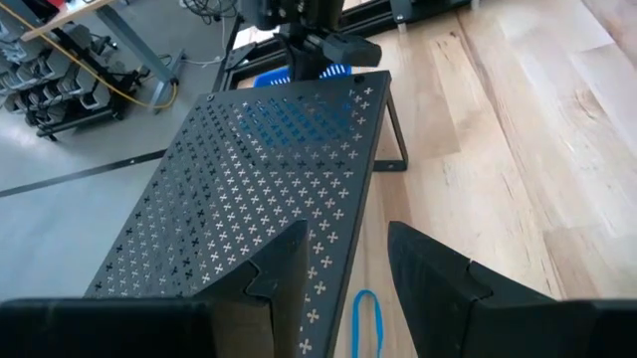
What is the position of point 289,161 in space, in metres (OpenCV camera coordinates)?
(-0.024, -0.016, 0.247)

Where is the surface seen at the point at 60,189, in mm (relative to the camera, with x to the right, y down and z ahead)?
(-1936, 56, 2365)

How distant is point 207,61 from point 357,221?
2690mm

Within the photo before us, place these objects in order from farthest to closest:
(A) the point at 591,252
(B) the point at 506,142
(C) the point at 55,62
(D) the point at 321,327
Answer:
(C) the point at 55,62
(B) the point at 506,142
(A) the point at 591,252
(D) the point at 321,327

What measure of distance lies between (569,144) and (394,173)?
0.174 metres

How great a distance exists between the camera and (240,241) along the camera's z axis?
0.743 feet

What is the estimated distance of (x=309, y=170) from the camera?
0.769 feet

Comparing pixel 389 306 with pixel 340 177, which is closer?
pixel 340 177

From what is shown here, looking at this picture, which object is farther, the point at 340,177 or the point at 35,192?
the point at 35,192

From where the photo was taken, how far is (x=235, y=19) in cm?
272.8

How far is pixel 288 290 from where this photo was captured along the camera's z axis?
73mm

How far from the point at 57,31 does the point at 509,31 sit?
8.891 feet

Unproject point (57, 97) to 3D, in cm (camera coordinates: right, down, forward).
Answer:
(-195.2, -62.1, 235.8)

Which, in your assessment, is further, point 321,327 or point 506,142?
point 506,142

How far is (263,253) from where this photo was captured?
0.080m

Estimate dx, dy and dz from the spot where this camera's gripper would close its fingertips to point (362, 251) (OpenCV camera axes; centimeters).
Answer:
(3.4, 5.4, 23.0)

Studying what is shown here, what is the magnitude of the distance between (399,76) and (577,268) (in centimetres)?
31.2

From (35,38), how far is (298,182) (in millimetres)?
2710

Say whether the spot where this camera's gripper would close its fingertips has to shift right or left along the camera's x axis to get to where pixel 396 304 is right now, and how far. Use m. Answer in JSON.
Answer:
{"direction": "right", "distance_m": 0.060}

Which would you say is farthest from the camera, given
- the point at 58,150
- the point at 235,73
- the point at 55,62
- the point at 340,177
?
the point at 58,150

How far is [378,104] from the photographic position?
0.788 ft

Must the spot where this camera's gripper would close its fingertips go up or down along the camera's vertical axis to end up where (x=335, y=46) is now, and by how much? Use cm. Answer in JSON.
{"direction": "up", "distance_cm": 14.6}

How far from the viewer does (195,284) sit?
222mm

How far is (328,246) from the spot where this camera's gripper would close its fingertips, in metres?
0.089

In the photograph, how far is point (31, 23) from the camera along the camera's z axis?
5.882 feet

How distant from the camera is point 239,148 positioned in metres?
0.278

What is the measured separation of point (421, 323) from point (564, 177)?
30.4cm
